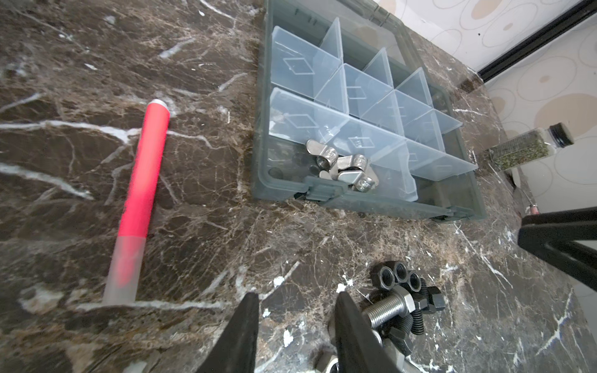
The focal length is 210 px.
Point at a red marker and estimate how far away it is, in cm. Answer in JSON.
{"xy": [142, 193], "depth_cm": 13.9}
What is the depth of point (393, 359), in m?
0.175
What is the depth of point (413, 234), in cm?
26.8
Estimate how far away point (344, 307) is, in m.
0.082
